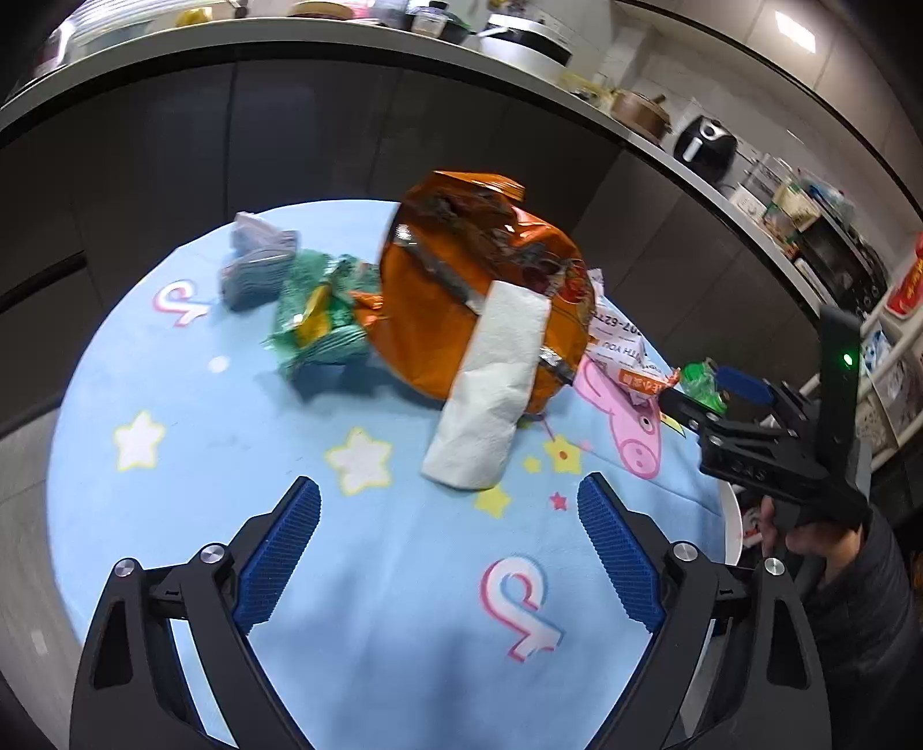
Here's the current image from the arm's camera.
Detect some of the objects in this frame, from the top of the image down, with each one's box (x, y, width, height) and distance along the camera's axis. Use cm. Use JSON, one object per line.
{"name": "orange plastic bag", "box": [369, 172, 225, 242], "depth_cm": 18.4}
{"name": "green plastic wrapper", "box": [267, 250, 114, 130], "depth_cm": 18.6}
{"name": "white paper wrapper", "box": [586, 269, 85, 136], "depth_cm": 29.6}
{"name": "white paper tissue", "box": [422, 281, 128, 209], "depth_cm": 19.0}

